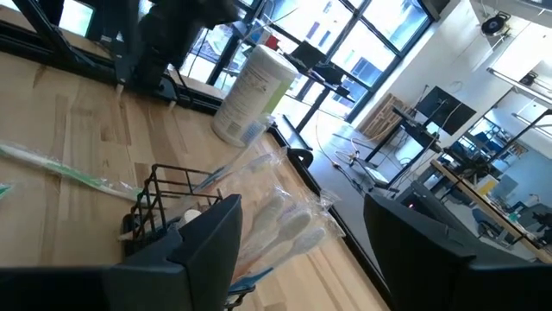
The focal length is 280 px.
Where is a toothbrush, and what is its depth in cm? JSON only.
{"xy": [307, 241], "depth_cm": 23.1}
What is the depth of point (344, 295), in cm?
46.5
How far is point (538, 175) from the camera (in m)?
4.058
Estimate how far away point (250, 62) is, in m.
0.577
